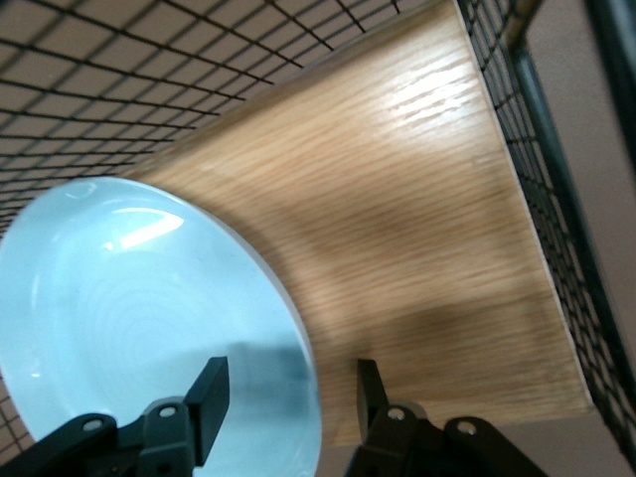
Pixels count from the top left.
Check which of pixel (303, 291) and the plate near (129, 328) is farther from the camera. The plate near (129, 328)
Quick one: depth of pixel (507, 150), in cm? Roughly 12.6 centimetres
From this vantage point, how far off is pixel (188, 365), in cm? Roughly 18.2 centimetres
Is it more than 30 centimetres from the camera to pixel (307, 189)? No
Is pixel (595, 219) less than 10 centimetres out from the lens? No
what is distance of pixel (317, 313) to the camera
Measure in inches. Roughly 6.3 inches
